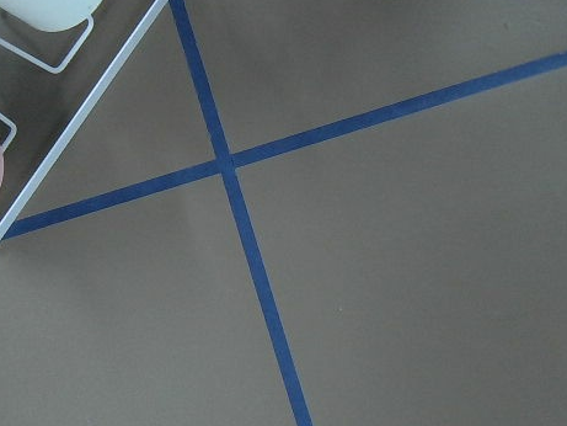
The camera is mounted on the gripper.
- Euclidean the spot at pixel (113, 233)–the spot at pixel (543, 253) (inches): 11.2
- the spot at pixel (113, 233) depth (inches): 14.9
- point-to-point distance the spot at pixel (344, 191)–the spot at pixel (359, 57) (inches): 3.5
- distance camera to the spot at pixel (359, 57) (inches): 15.4
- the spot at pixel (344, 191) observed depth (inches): 15.2
